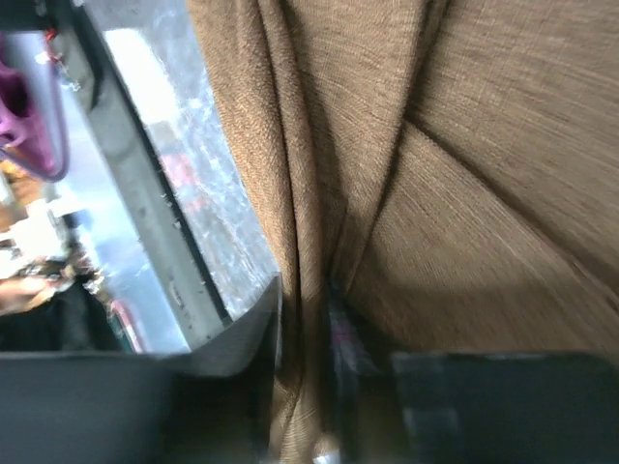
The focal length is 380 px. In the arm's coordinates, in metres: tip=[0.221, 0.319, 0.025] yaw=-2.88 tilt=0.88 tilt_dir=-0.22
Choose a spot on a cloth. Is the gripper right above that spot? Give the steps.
Cloth: at (424, 145)
Going straight down, the gripper lands at: (331, 269)
Error right in the image ≈ 0.036 m
Error up in the image ≈ 0.060 m
Image right, in the arm's axes = (cos(yaw), sin(yaw)) = (cos(-2.88), sin(-2.88)) = (-0.966, -0.259)
Image up, in the arm's axes = (-sin(yaw), cos(yaw)) = (0.259, -0.966)
Move = error right × image right + error up × image up = 0.036 × (-0.966, -0.259) + 0.060 × (0.259, -0.966) = (-0.019, -0.067) m
Goal = tip + move = (0.221, 0.319) + (-0.019, -0.067) = (0.202, 0.252) m
Length of the move = √((-0.019)² + (-0.067)²) = 0.070 m
Lined up (within 0.02 m)? 0.070 ≥ 0.02, so no
